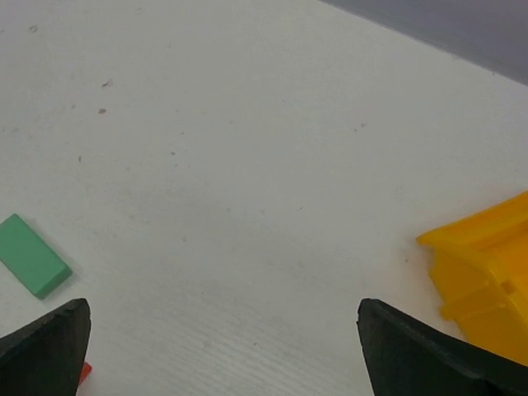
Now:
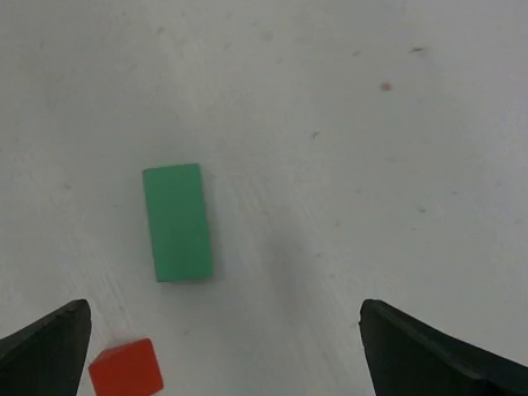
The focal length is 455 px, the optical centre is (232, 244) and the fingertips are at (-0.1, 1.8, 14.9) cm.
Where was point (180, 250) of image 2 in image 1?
[35, 266]
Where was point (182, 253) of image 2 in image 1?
[37, 267]
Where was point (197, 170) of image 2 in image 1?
[19, 218]
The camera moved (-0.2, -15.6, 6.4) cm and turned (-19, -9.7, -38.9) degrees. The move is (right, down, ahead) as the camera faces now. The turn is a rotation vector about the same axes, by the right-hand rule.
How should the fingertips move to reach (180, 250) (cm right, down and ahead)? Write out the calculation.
Match in image 1: (35, 266)
Lens distortion: small
Without the rotation = (35, 266) rotated by (19, 9.7, 38.9) degrees = (185, 16)
Disparity in y = 16 − 250 = -234 px
Pixels from centre = 16 − 244 = -228 px
Depth = (focal length × move down − pixels from centre × move ahead) ÷ disparity = (455 × (-15.6) − (-228) × 6.4) ÷ (-234) = (-7098 − (-1459.2)) ÷ (-234) = -5638.8 ÷ (-234) = 24.1 cm
Right of the camera = (x − centre x) × depth ÷ focal length = (180 − 232) × 24.1 ÷ 455 = -2.8 cm
Down from the camera = (y − centre y) × depth ÷ focal length = (250 − 244) × 24.1 ÷ 455 = 0.3 cm
Offset = (right, down, depth) − fingertips = (-2.8, 0.3, 24.1) − (-0.1, 1.8, 14.9) = (-2.7, -1.5, 9.2) cm
Between the fingers? no
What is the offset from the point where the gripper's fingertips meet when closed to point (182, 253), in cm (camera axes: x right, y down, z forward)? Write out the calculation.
Match in image 1: (37, 267)
Lens distortion: small
Without the rotation = (37, 267) rotated by (19, 9.7, 38.9) degrees = (186, 18)
Disparity in y = 18 − 253 = -235 px
Pixels from centre = 18 − 244 = -226 px
Depth = (focal length × move down − pixels from centre × move ahead) ÷ disparity = (455 × (-15.6) − (-226) × 6.4) ÷ (-235) = (-7098 − (-1446.4)) ÷ (-235) = -5651.6 ÷ (-235) = 24.0 cm
Right of the camera = (x − centre x) × depth ÷ focal length = (182 − 232) × 24.0 ÷ 455 = -2.6 cm
Down from the camera = (y − centre y) × depth ÷ focal length = (253 − 244) × 24.0 ÷ 455 = 0.5 cm
Offset = (right, down, depth) − fingertips = (-2.6, 0.5, 24.0) − (-0.1, 1.8, 14.9) = (-2.5, -1.3, 9.1) cm
Between the fingers? no
